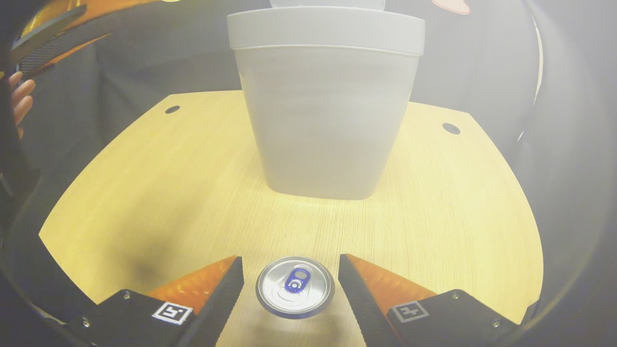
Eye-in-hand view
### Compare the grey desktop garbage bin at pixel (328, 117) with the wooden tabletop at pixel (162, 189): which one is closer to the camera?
The grey desktop garbage bin.

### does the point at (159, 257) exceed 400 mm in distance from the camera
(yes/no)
No.

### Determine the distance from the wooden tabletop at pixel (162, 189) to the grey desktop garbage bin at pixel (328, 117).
309 mm.

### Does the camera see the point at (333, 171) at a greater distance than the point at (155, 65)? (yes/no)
No.

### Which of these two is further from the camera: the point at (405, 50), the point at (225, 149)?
The point at (225, 149).

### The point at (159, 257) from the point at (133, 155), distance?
330 mm.

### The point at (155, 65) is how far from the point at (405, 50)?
825 mm.

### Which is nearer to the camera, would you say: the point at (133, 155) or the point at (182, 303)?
The point at (182, 303).

